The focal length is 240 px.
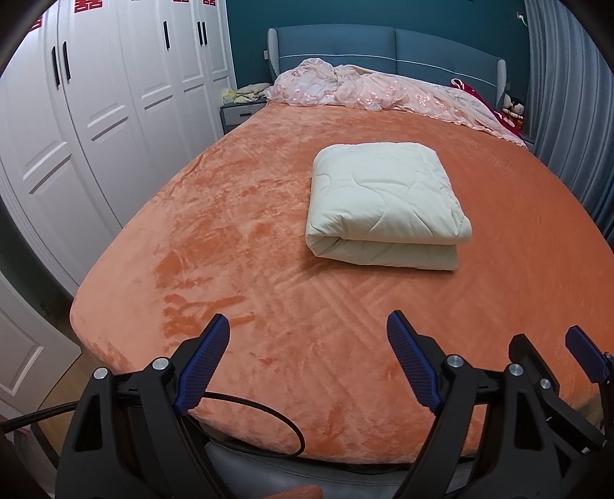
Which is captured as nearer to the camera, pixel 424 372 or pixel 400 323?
pixel 424 372

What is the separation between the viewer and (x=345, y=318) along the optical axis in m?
0.300

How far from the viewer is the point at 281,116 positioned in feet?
3.438

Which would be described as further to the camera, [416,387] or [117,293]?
[117,293]

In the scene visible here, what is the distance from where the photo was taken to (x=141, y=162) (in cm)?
100.1

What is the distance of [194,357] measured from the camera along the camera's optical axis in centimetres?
7.6

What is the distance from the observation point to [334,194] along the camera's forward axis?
342 millimetres

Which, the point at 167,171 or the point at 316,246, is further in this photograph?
the point at 167,171

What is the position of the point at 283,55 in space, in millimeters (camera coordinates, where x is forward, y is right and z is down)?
(1352, -181, -1485)

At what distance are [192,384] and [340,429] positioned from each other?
21.0 cm

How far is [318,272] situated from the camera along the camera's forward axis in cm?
35.9

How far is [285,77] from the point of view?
4.205 feet

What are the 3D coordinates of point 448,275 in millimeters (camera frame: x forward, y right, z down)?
(334, 230, 44)

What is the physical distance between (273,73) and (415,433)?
2.049 meters

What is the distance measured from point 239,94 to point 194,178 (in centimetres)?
148.0

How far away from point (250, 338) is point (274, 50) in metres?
1.952

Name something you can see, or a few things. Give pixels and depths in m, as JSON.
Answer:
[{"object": "orange bed", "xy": [238, 245], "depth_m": 0.408}]

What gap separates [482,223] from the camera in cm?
41.9
